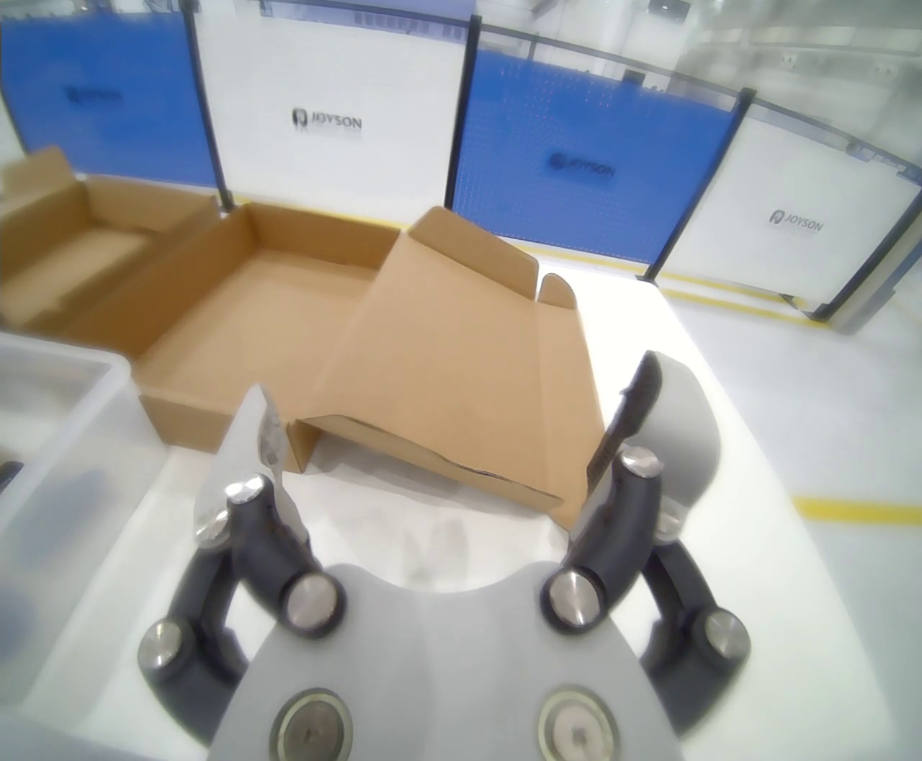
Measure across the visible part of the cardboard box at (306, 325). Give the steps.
Actual size ≈ 48.8 cm
Endpoints: (120, 287), (594, 386)
Size in pixels = sqrt((594 - 120)^2 + (386 - 287)^2) = 484 px
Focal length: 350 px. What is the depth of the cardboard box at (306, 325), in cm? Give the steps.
Depth = focal length * actual size / size in pixels = 350 * 48.8 / 484 = 35.3 cm
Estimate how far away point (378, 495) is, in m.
0.273
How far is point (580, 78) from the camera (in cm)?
177.3
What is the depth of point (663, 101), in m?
1.833
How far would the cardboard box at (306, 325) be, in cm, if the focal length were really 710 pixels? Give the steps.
Depth = focal length * actual size / size in pixels = 710 * 48.8 / 484 = 71.6 cm
